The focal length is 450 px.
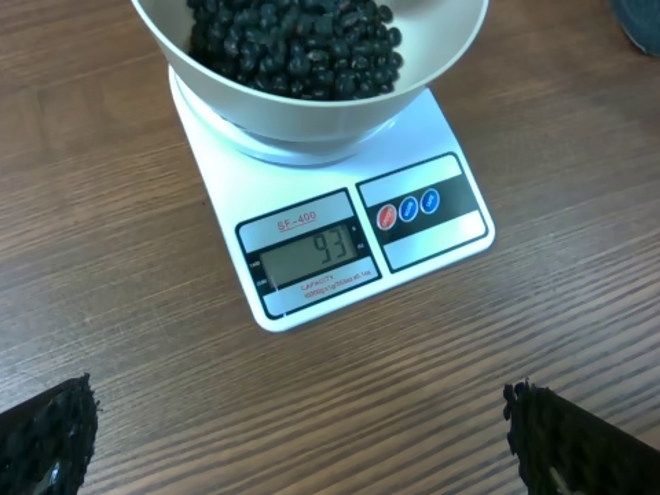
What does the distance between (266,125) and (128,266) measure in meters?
0.117

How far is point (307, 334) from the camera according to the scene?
0.252m

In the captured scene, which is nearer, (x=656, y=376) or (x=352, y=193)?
(x=352, y=193)

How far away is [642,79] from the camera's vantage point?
1.133 ft

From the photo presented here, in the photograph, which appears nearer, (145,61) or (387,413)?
(387,413)

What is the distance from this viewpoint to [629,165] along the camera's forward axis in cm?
32.0

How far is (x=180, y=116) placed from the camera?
260 mm

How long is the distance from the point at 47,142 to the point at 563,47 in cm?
36.6

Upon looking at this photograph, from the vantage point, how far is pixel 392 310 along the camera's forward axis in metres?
0.264

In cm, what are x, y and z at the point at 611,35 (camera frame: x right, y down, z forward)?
(21.9, -16.6, 35.3)

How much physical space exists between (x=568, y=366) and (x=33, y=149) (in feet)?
1.131

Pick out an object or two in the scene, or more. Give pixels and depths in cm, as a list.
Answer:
- scale (436, 138): 27.4 cm

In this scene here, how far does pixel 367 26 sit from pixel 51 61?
199mm

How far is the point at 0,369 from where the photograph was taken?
0.727 ft

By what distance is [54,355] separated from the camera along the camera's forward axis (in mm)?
228

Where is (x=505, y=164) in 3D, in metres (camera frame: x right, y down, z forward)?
(0.118, -0.056, 0.304)

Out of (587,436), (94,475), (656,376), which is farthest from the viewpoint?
(656,376)

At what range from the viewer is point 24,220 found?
9.62 inches
